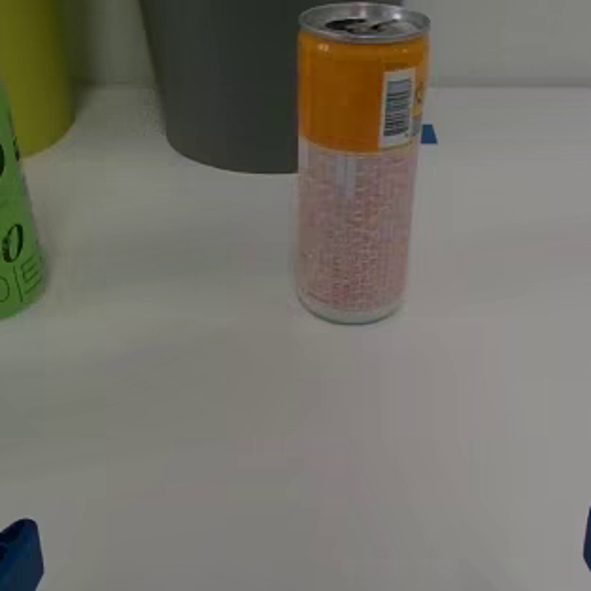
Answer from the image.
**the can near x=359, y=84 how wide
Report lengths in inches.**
Maybe 2in.

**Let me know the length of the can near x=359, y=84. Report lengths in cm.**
It's about 14cm long.

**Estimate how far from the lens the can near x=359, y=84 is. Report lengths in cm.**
About 28cm from the camera.

